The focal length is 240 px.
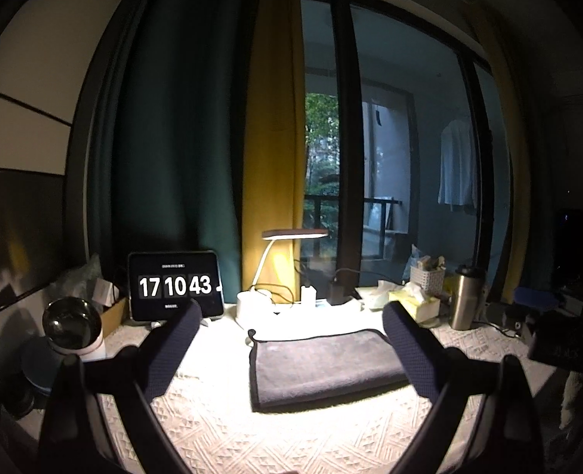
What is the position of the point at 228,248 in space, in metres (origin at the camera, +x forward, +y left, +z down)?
(0.647, 0.177, 0.033)

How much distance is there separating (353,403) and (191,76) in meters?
0.860

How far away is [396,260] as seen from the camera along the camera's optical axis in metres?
2.403

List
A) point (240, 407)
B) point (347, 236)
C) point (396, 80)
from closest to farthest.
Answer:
point (240, 407)
point (347, 236)
point (396, 80)

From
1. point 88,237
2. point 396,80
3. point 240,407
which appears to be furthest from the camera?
point 396,80

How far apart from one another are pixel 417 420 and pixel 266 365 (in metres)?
0.292

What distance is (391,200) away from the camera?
258.2 centimetres

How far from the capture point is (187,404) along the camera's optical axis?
27.5 cm

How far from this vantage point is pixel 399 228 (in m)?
2.514

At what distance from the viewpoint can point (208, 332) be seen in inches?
20.21

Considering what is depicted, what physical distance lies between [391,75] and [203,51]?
1.678 m

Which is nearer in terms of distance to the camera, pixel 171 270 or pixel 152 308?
pixel 152 308

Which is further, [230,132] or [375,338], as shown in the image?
[230,132]

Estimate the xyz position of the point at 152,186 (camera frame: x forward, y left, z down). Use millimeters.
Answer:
(561, 381, -141)

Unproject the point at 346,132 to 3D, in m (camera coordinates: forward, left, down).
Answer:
(0.761, -0.195, -0.366)

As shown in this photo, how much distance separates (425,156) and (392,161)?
16.43 inches

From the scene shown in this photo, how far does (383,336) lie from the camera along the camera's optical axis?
1.588ft

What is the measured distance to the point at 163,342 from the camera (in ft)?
0.245

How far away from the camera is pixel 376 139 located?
2.389 m

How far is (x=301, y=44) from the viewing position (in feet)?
1.676

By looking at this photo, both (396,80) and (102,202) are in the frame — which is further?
(396,80)

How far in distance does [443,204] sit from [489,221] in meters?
1.092

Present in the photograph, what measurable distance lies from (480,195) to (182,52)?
1456 mm
